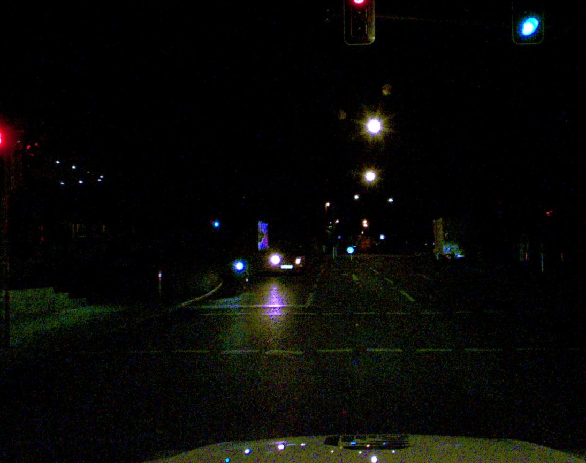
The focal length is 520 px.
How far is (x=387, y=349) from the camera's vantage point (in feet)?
23.6

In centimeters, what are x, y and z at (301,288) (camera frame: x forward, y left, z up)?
(1731, -35, -187)

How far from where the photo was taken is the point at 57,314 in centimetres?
1146

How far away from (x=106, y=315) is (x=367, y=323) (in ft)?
17.9

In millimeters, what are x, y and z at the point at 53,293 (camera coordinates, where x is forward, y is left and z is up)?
(12064, 5116, -1334)

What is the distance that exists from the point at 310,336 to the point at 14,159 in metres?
5.25

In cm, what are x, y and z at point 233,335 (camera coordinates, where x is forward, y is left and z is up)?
(889, 97, -172)

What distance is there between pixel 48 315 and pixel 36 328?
5.76 feet

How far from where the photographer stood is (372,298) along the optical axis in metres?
14.1

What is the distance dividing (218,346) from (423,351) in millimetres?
3082

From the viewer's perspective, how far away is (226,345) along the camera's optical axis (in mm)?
8075

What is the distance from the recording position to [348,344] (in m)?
7.67

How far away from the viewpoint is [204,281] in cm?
1600

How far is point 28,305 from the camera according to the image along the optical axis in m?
11.1

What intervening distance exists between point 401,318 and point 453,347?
9.63 feet

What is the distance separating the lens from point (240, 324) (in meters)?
10.0

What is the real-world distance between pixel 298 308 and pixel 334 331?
3.35 meters

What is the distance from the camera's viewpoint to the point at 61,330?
9650 millimetres
